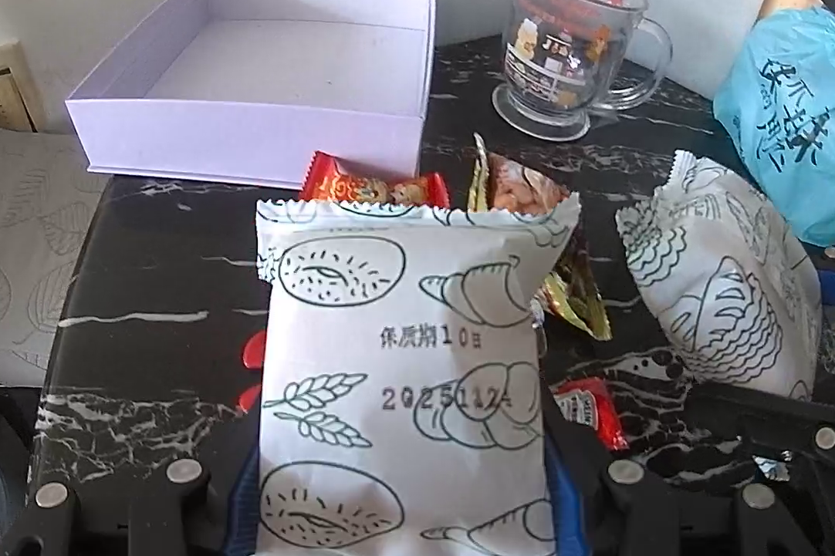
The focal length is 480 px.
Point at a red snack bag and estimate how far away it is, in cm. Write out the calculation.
Location: (329, 181)
Endpoints: (306, 175), (444, 183)
Size in pixels = √((444 − 306)² + (183 − 175)²) = 138 px
Actual size ≈ 7.6 cm
Depth = focal length × actual size / size in pixels = 480 × 7.6 / 138 = 26.4 cm
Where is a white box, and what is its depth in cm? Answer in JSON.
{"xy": [295, 45], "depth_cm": 37.4}
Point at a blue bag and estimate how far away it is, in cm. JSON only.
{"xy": [783, 116], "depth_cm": 26.3}
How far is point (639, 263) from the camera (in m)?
0.11
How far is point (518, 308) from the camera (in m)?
0.10
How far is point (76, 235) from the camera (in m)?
0.58
